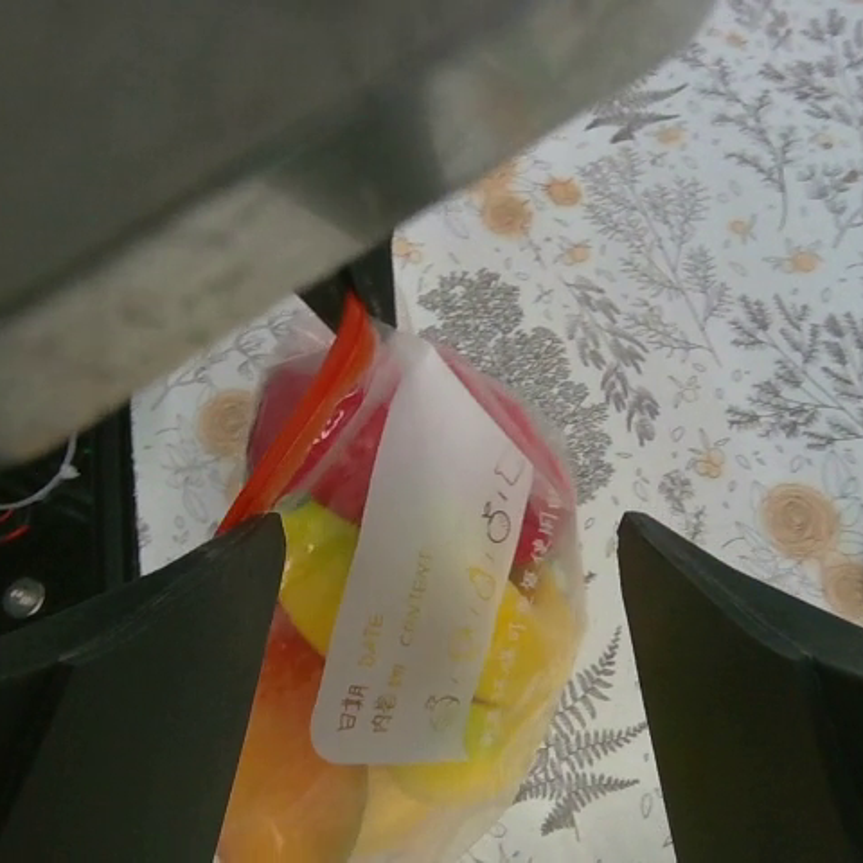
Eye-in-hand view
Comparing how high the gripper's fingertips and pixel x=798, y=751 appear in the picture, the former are higher.
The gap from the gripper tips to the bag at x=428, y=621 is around 4.3 centimeters.
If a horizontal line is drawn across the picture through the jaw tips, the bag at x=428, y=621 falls below it.
